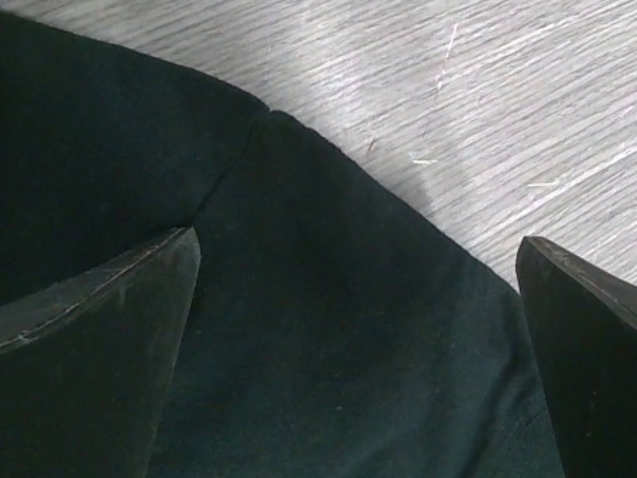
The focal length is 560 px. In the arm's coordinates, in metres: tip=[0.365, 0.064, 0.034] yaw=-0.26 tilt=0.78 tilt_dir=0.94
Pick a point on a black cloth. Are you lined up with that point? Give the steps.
Black cloth: at (357, 384)
Going straight down, the gripper lands at: (333, 233)
Error right in the picture ≈ 0.008 m
Error up in the picture ≈ -0.051 m
Picture right, in the arm's axes = (cos(yaw), sin(yaw)) = (cos(-0.26), sin(-0.26)) = (0.966, -0.257)
Picture up, in the arm's axes = (-sin(yaw), cos(yaw)) = (0.257, 0.966)
Move = error right · picture right + error up · picture up = 0.008 · (0.966, -0.257) + (-0.051) · (0.257, 0.966) = (-0.005, -0.051) m
Target = tip + move = (0.365, 0.064) + (-0.005, -0.051) = (0.360, 0.013) m
Distance to move = √((-0.005)² + (-0.051)²) = 0.051 m
Lined up (within 0.02 m)? 0.051 ≥ 0.02, so no
